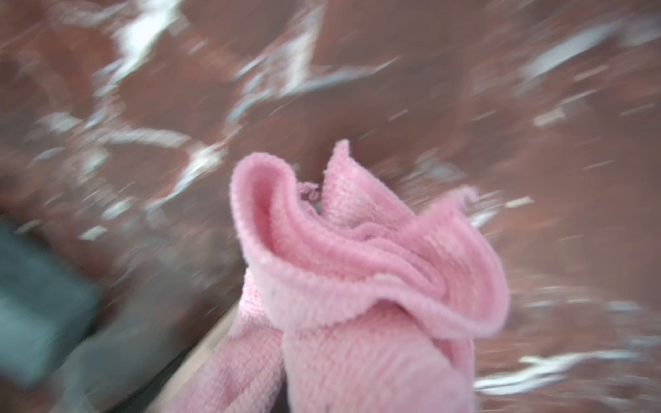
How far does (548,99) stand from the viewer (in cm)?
11.0

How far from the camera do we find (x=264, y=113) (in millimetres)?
127

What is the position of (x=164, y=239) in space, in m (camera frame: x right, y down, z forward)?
(-0.108, 0.023, 0.156)

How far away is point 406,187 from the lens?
0.13 meters

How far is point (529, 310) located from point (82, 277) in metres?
0.30

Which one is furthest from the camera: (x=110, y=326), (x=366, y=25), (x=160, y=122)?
(x=110, y=326)

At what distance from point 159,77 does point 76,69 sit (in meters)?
0.05

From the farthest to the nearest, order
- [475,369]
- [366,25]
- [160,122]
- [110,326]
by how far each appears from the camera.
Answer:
[110,326], [475,369], [160,122], [366,25]

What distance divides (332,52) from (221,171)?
0.284ft

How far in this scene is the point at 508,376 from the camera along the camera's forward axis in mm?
154

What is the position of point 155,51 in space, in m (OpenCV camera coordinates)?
(-0.091, -0.076, 0.125)

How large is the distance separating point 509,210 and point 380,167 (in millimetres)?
73

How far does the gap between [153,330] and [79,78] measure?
0.542ft

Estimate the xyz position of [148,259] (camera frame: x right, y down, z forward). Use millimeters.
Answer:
(-124, 37, 162)

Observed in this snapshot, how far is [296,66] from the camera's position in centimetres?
11.9

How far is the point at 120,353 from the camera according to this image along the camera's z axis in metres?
0.19

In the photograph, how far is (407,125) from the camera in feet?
0.39

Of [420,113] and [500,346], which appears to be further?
[500,346]

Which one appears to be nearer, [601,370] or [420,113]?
[420,113]

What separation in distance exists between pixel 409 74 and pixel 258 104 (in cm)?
7.9

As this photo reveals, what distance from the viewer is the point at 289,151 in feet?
0.43

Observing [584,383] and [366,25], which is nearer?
[366,25]

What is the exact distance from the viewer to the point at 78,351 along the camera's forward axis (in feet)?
0.64
